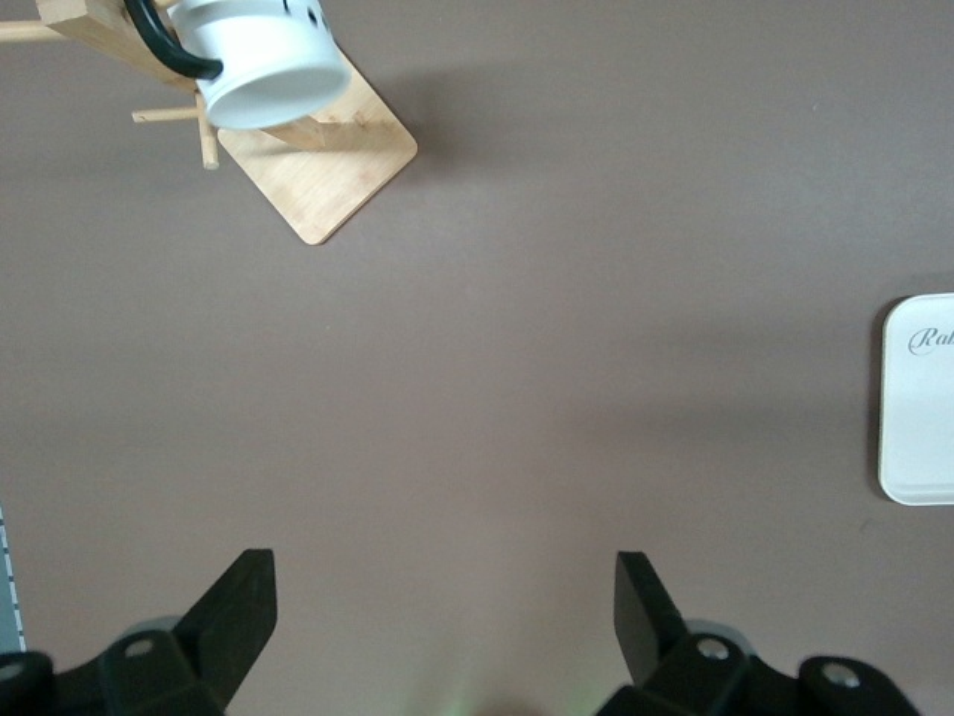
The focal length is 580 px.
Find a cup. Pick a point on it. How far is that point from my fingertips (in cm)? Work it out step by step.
Where the fingertips would meet: at (445, 582), depth ≈ 16.4 cm
Cup: at (263, 60), depth ≈ 32.0 cm
Ahead = object depth - fingertip depth = 32.0 - 16.4 = 15.6 cm
Right of the fingertips ≈ -11.2 cm
Down from the fingertips ≈ -23.2 cm
Total distance = sqrt(ahead^2 + right^2 + down^2) = sqrt(15.6^2 + (-11.2)^2 + (-23.2)^2) = 30.1 cm
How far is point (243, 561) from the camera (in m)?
0.142
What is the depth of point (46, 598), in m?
0.747
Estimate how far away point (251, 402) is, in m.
0.671
